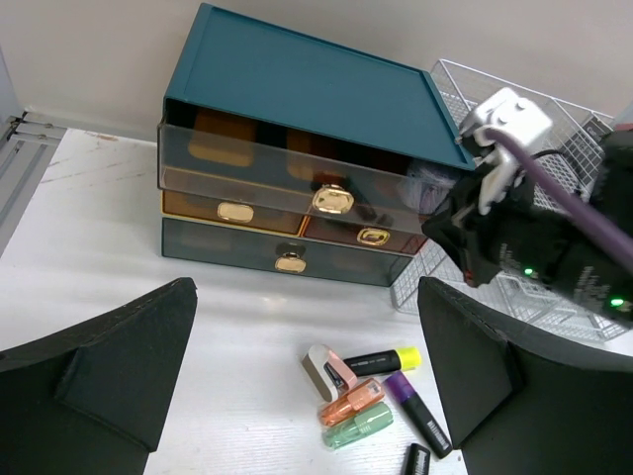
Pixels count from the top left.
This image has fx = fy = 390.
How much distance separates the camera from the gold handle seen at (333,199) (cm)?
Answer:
~41.4 cm
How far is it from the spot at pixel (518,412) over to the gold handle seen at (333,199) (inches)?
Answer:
~13.8 in
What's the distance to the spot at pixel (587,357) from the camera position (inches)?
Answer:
~2.7 in
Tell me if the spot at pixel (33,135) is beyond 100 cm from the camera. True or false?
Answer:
false
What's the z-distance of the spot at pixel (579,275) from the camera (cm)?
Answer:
~25.1 cm
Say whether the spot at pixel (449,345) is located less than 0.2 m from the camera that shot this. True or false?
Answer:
true
